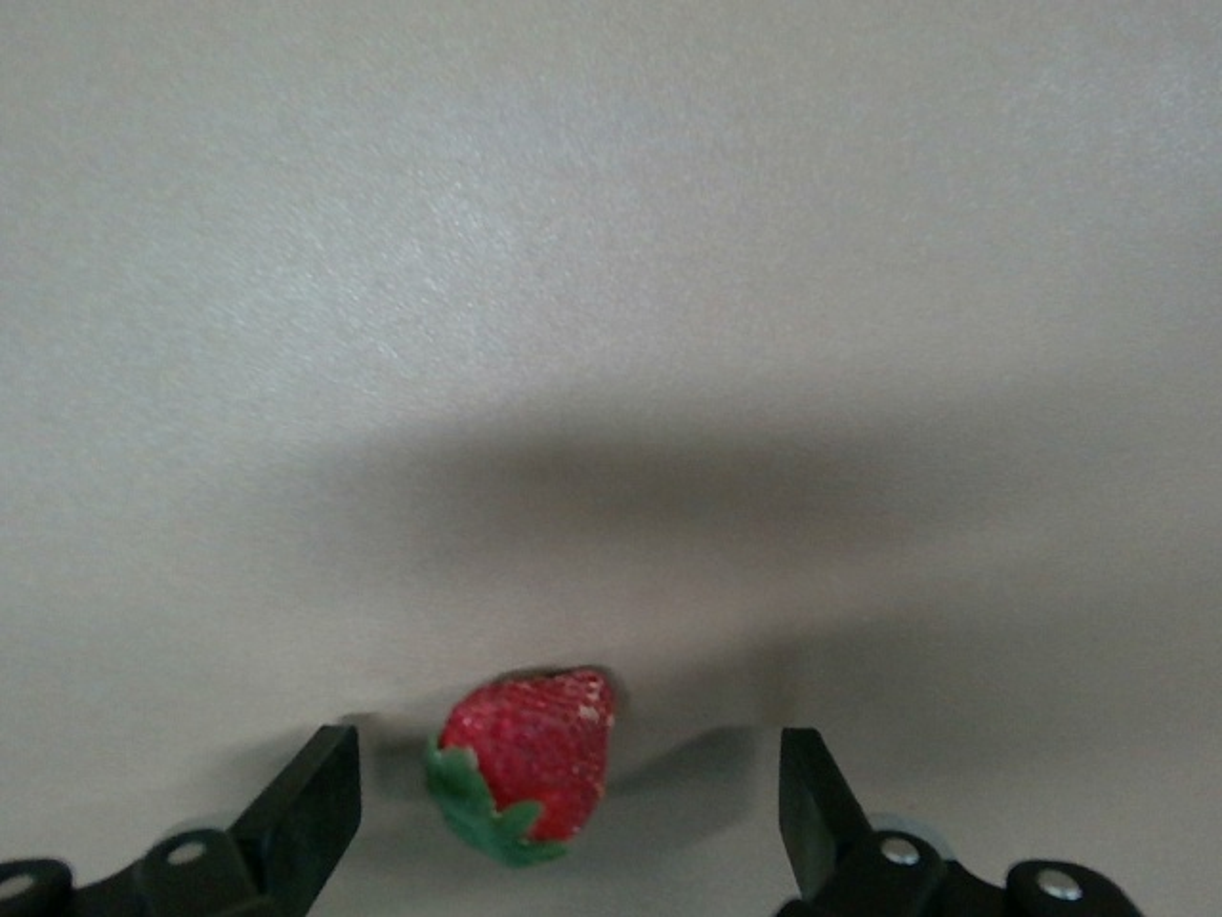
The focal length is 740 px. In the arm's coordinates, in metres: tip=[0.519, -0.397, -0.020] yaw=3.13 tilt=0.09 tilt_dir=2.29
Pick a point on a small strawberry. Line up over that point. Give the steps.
Small strawberry: at (516, 763)
Where the gripper would land: (570, 746)
Gap right in the picture ~ -0.009 m
Gap up in the picture ~ 0.014 m, ignoring height (the point only appears below the landing spot because of the viewpoint)
Picture right, in the arm's axes = (cos(yaw), sin(yaw)) = (cos(3.13), sin(3.13)) = (-1.000, 0.012)
Picture up, in the arm's axes = (-sin(yaw), cos(yaw)) = (-0.012, -1.000)
Move = gap right * picture right + gap up * picture up = -0.009 * (-1.000, 0.012) + 0.014 * (-0.012, -1.000) = (0.009, -0.014) m
Target = tip + move = (0.519, -0.397) + (0.009, -0.014) = (0.528, -0.411) m
Length of the move = sqrt(0.009**2 + (-0.014)**2) = 0.017 m
Lined up to begin with (within 0.02 m)? 0.017 < 0.02, so yes
